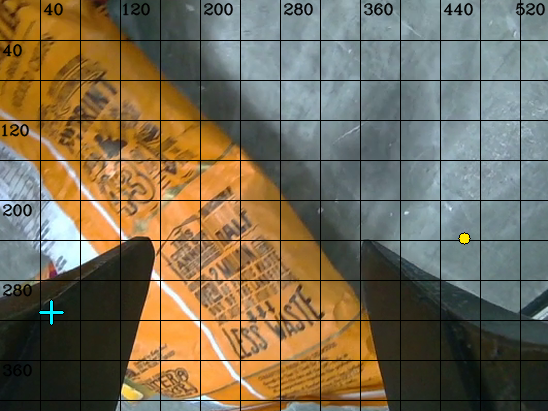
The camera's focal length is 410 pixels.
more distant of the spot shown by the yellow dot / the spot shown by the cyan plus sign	The spot shown by the yellow dot.
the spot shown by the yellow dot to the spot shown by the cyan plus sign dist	7.5 in.
